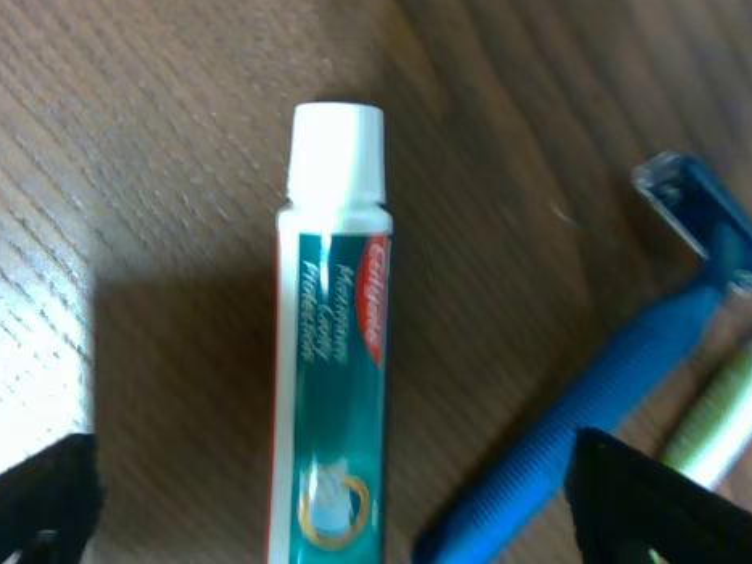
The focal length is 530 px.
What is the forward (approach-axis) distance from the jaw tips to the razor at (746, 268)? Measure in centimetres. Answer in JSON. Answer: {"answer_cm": 3.9}
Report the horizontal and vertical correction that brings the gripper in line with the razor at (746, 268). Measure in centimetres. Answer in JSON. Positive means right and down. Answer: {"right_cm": 10.0, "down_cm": -2.0}
